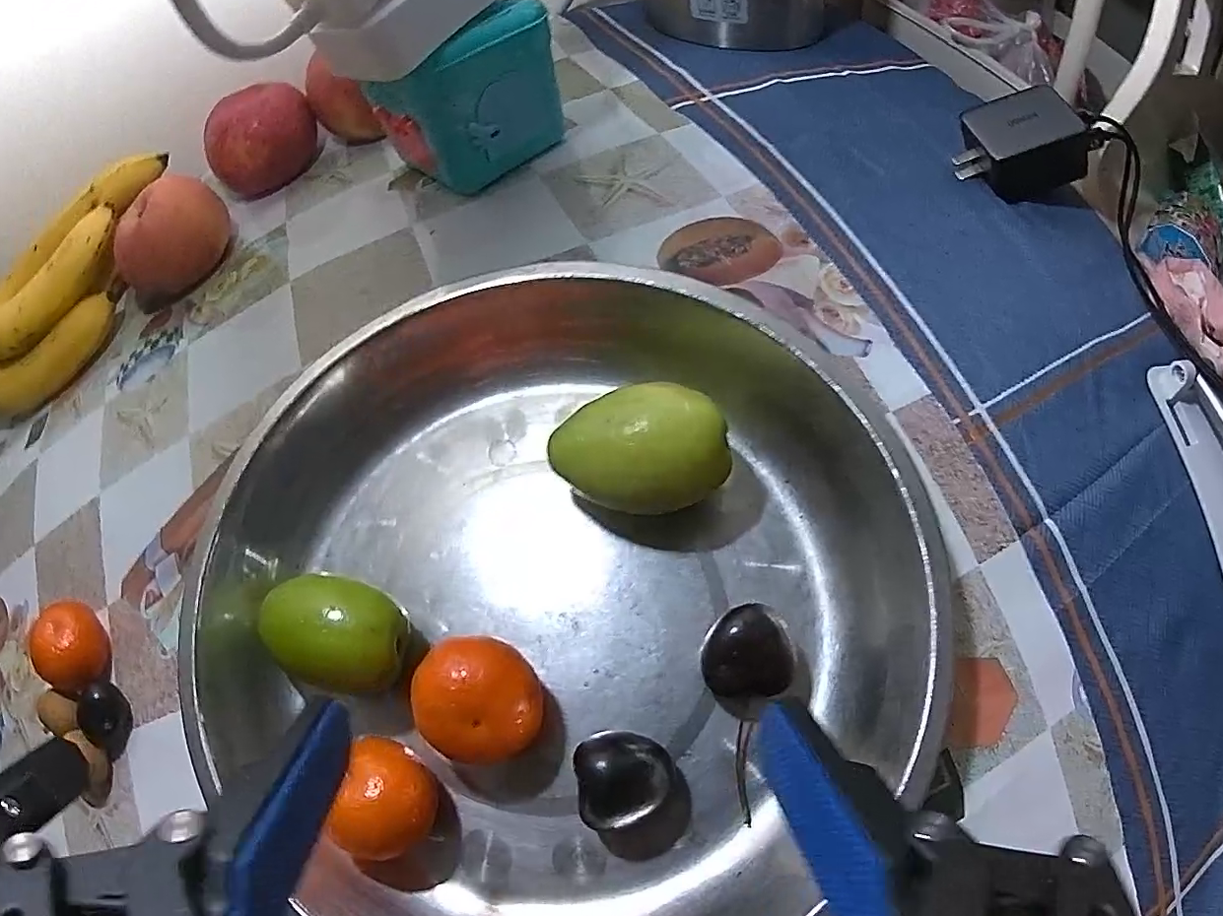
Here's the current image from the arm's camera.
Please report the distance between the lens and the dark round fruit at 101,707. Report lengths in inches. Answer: 7.6 inches
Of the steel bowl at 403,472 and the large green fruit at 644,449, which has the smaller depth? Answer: the large green fruit
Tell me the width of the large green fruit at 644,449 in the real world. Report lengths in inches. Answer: 2.1 inches
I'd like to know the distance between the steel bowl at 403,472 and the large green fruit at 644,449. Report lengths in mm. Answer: 93 millimeters
